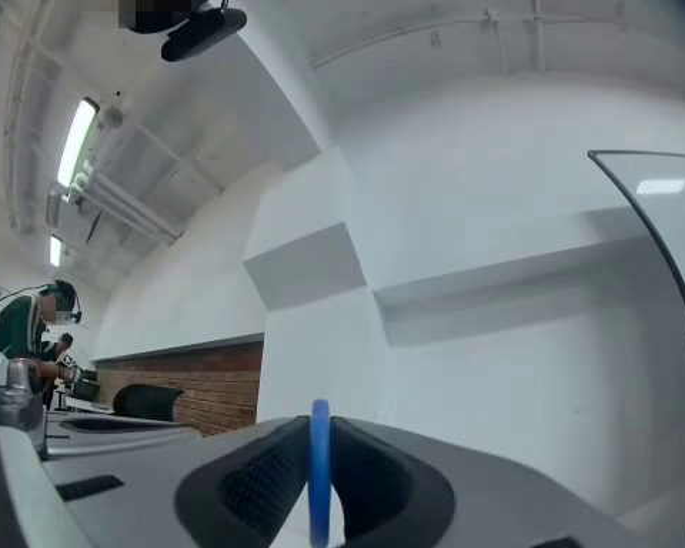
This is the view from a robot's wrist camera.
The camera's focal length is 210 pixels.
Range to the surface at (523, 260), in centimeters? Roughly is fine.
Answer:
54
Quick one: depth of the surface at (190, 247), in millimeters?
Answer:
1735
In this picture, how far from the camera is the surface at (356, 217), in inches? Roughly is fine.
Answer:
29
